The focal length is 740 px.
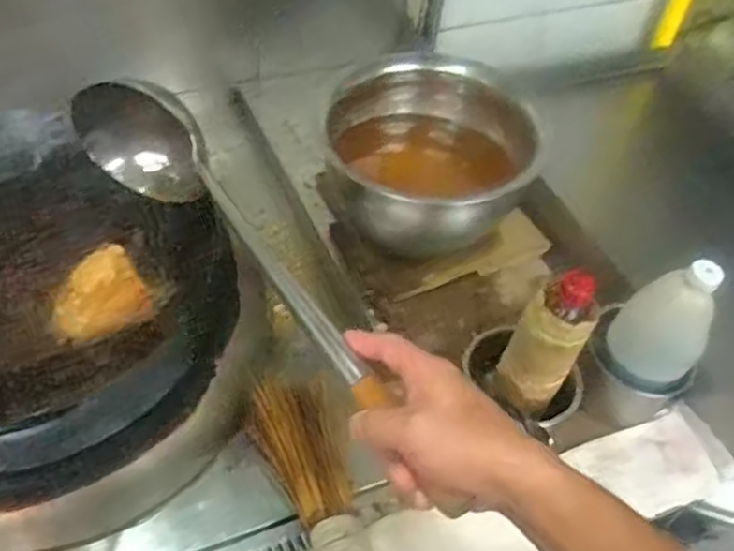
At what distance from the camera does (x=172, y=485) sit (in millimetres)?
777

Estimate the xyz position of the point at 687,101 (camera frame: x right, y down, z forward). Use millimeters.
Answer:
(613, -331, 1448)

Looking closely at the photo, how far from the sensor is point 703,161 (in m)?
1.502

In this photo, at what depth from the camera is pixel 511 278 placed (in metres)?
0.948

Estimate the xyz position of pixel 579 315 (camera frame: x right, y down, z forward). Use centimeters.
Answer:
(19.4, 3.7, 68.0)

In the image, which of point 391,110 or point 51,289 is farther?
point 391,110

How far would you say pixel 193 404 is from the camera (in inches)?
31.33

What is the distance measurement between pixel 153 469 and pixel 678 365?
0.548 meters

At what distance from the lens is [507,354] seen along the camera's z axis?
2.480 feet

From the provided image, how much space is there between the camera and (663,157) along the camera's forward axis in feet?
5.187

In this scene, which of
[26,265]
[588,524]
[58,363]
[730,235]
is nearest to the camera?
[588,524]

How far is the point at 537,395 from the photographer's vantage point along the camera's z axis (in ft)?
2.439

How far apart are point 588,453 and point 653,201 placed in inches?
40.27

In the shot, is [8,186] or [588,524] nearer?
[588,524]

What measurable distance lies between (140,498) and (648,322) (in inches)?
21.73

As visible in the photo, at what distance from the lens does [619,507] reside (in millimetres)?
437

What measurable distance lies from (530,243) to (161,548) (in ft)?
1.874

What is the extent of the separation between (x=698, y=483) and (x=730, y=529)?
0.391 metres

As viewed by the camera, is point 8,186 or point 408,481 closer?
point 408,481

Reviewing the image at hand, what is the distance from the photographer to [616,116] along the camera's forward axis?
161.4cm

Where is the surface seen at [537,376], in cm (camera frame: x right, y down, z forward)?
(17.0, 10.1, 73.9)

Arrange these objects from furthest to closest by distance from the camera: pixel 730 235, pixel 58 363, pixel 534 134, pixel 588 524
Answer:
pixel 730 235
pixel 534 134
pixel 58 363
pixel 588 524

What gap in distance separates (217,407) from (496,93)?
510 millimetres
